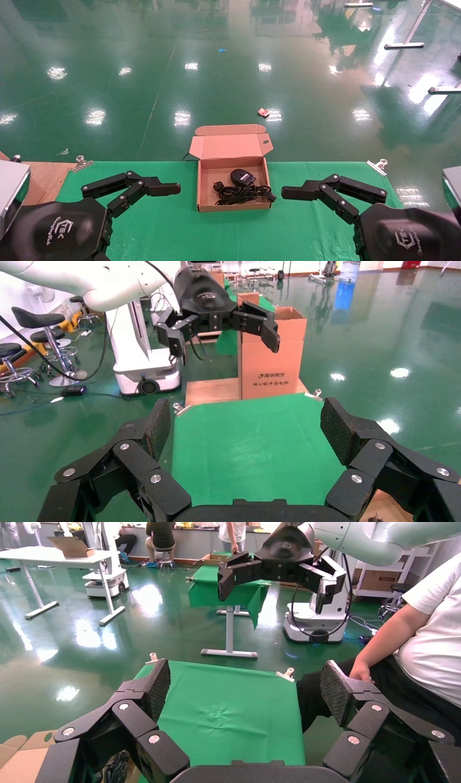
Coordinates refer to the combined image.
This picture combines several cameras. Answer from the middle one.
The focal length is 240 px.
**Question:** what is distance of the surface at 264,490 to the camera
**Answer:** 63 centimeters

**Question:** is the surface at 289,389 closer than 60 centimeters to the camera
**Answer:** no

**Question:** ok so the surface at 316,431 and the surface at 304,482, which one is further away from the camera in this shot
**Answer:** the surface at 316,431

